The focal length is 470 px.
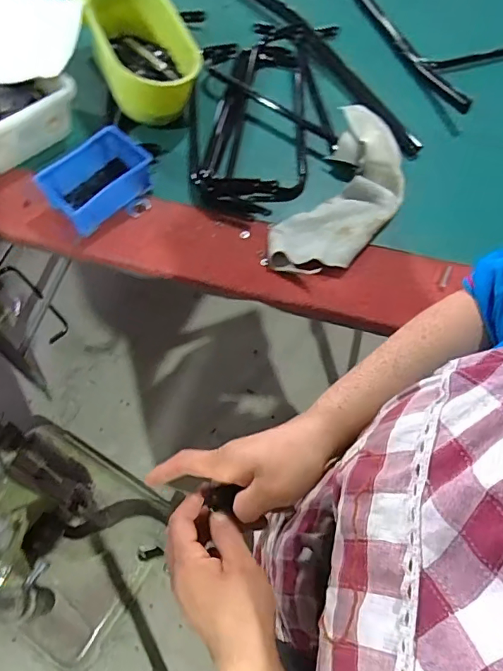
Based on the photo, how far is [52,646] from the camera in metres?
1.13

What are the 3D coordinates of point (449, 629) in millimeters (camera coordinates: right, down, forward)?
(87, 129, 204)

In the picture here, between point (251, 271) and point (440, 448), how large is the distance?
45.2 cm

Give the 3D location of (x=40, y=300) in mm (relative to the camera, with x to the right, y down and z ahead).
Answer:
(-753, -121, 1622)

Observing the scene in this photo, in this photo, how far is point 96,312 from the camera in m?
1.67

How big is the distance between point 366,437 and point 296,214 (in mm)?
480

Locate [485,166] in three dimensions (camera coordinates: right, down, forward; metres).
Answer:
(0.397, -0.286, 0.842)

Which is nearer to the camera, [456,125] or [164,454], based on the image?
[456,125]

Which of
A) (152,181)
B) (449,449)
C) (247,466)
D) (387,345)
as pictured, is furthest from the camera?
(152,181)

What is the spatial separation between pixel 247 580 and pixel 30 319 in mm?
1439

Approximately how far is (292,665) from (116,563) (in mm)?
956

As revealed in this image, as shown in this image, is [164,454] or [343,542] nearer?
[343,542]

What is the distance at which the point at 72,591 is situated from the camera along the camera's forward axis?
1127 millimetres

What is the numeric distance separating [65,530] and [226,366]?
0.72 metres

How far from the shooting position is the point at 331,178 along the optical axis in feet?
2.55

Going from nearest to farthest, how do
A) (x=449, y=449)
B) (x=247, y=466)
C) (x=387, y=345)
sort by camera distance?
(x=449, y=449)
(x=247, y=466)
(x=387, y=345)

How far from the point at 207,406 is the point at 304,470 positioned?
121.7 centimetres

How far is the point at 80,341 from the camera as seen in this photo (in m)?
1.57

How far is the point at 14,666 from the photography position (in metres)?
1.12

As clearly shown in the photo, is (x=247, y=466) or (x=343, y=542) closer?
(x=343, y=542)

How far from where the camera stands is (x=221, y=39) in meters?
0.92

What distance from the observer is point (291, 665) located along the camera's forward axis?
0.40 metres

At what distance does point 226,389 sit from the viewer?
156.7cm
